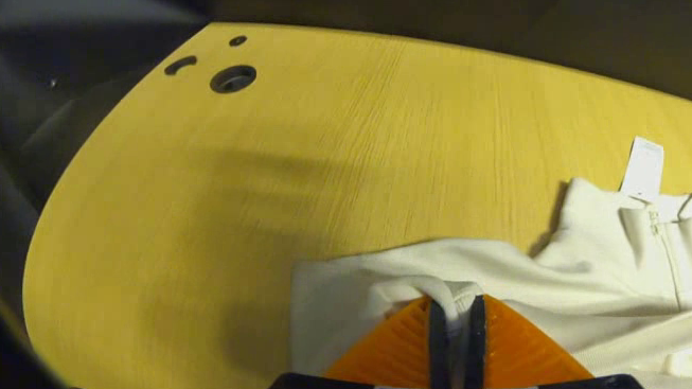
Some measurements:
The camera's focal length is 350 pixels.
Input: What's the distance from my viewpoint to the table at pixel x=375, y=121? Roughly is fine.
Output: around 0.30 m
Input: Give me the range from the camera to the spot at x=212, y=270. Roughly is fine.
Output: around 0.23 m
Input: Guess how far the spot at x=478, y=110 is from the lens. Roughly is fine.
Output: around 0.30 m
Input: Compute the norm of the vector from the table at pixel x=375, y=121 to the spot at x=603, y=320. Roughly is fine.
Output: around 0.26 m
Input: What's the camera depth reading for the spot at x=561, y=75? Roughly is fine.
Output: around 0.32 m
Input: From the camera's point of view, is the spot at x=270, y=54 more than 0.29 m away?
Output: yep
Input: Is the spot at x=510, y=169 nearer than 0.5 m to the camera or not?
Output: yep
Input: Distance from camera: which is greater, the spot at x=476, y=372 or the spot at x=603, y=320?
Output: the spot at x=603, y=320
